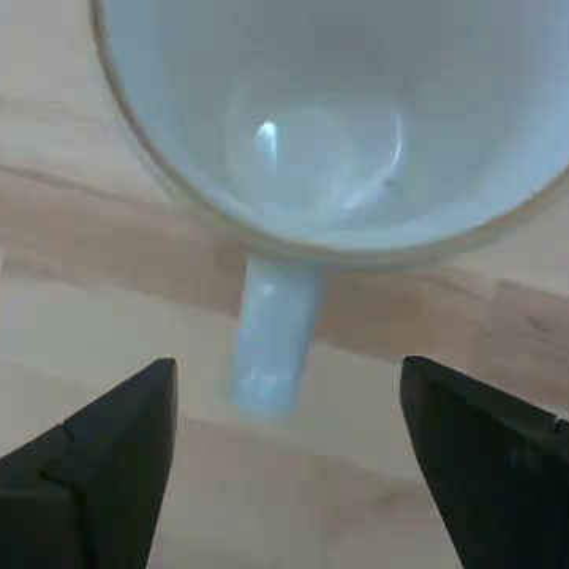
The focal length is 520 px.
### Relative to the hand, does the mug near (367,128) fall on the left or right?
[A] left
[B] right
[B]

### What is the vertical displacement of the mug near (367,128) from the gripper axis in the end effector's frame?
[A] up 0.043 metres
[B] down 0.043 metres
[A]

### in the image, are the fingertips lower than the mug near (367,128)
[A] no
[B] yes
[B]

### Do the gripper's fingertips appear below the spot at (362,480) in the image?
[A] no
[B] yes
[A]

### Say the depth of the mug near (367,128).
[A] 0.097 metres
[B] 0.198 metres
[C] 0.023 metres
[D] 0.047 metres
[B]

